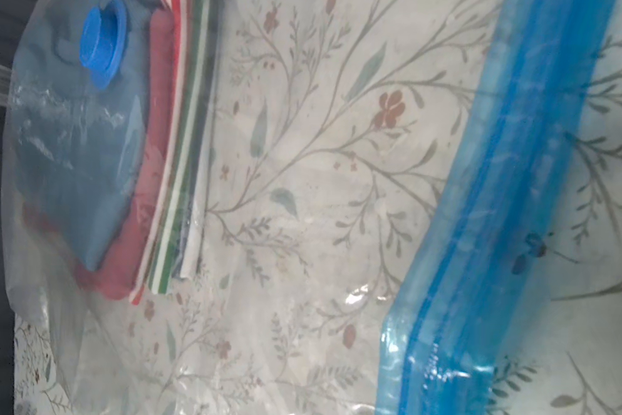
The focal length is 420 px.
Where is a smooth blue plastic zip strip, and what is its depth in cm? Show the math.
Pixel: (460, 256)
Endpoints: (424, 238), (524, 269)
Size in the image = √((524 - 424)² + (269 - 238)²) = 105 px
Real size ≈ 3.7 cm
Distance = focal length × real size / size in the image = 420 × 3.7 / 105 = 14.8 cm
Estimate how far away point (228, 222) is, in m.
0.259
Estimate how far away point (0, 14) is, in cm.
62.4
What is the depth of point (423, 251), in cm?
16.6
